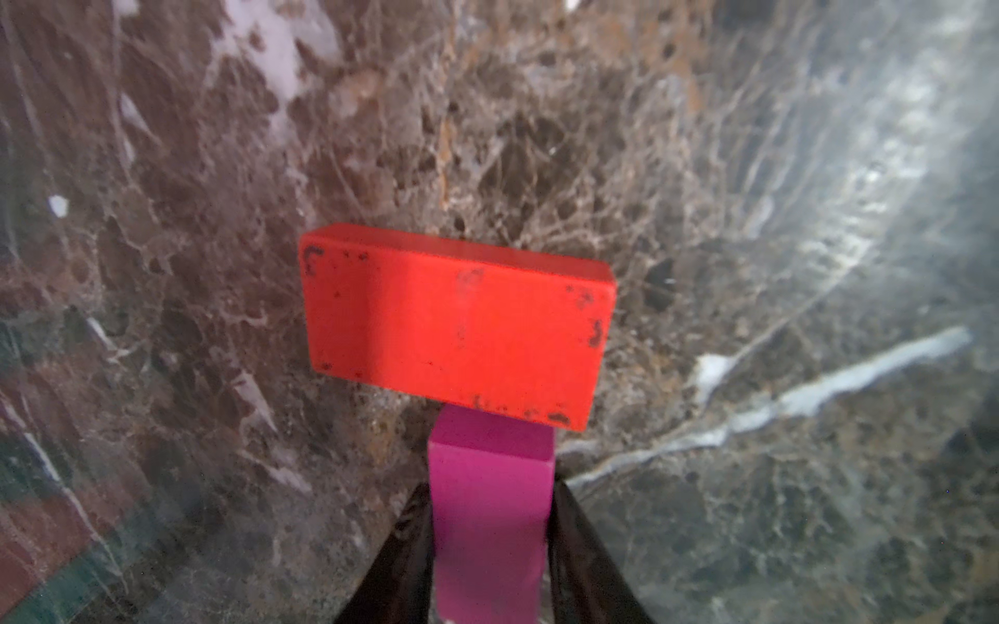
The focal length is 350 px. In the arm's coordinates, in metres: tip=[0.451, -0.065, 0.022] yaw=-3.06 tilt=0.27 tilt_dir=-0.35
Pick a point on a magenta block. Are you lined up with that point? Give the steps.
Magenta block: pixel (493, 464)
Where the gripper would land: (491, 500)
Offset right in the picture ≈ 0.003 m
Offset up in the picture ≈ 0.021 m
Picture right, in the arm's axes = (cos(yaw), sin(yaw)) = (cos(-3.06), sin(-3.06)) = (-0.997, -0.082)
Picture up, in the arm's axes = (-sin(yaw), cos(yaw)) = (0.082, -0.997)
Move = offset right × picture right + offset up × picture up = 0.003 × (-0.997, -0.082) + 0.021 × (0.082, -0.997) = (-0.001, -0.021) m
New position = tip + move = (0.451, -0.065) + (-0.001, -0.021) = (0.450, -0.086) m
Length of the move = √((-0.001)² + (-0.021)²) = 0.021 m
Lined up (within 0.02 m)? 0.021 ≥ 0.02, so no
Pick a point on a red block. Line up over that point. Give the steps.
Red block: pixel (456, 323)
Where the gripper would land: (491, 500)
Offset right in the picture ≈ -0.005 m
Offset up in the picture ≈ 0.054 m
Picture right, in the arm's axes = (cos(yaw), sin(yaw)) = (cos(-3.06), sin(-3.06)) = (-0.997, -0.082)
Picture up, in the arm's axes = (-sin(yaw), cos(yaw)) = (0.082, -0.997)
Move = offset right × picture right + offset up × picture up = -0.005 × (-0.997, -0.082) + 0.054 × (0.082, -0.997) = (0.009, -0.053) m
New position = tip + move = (0.451, -0.065) + (0.009, -0.053) = (0.460, -0.118) m
Length of the move = √(0.009² + (-0.053)²) = 0.054 m
Lined up before the move (within 0.02 m)? 0.054 ≥ 0.02, so no
